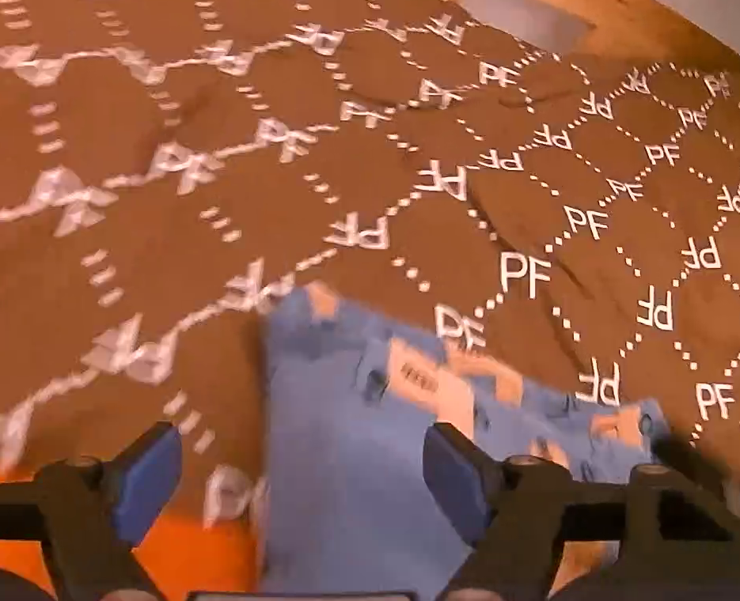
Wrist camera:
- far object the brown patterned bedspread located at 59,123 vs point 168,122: Point 168,122
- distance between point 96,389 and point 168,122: 15 cm
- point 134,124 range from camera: 27 cm
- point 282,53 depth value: 37 cm
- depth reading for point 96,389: 20 cm
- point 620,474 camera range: 23 cm
